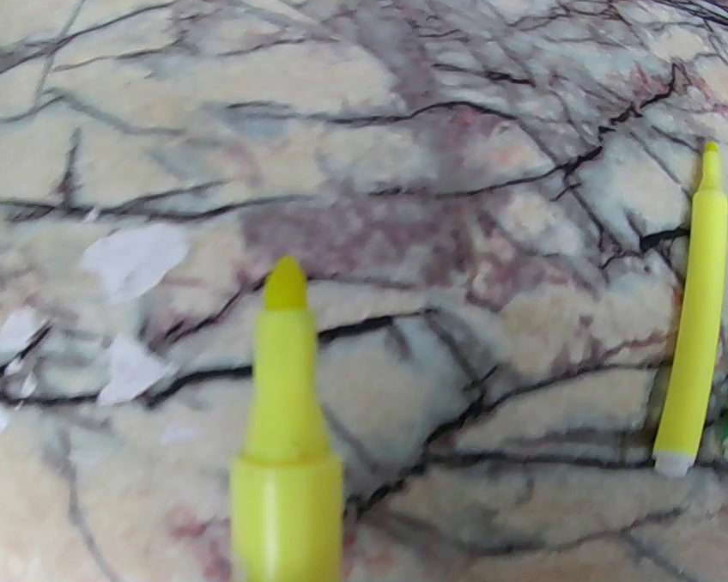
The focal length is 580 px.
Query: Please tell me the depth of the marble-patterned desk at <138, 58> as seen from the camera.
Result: Approximately 19.8 centimetres.
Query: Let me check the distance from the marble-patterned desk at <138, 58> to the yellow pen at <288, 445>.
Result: roughly 18.5 centimetres
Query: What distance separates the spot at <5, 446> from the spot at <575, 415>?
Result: roughly 18.2 centimetres
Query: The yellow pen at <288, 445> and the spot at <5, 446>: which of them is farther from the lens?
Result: The spot at <5, 446>.
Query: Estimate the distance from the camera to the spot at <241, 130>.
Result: Around 18.9 centimetres.
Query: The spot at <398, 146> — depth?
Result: 18.9 centimetres, roughly.
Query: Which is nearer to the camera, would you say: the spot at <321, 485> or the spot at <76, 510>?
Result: Looks like the spot at <321, 485>.
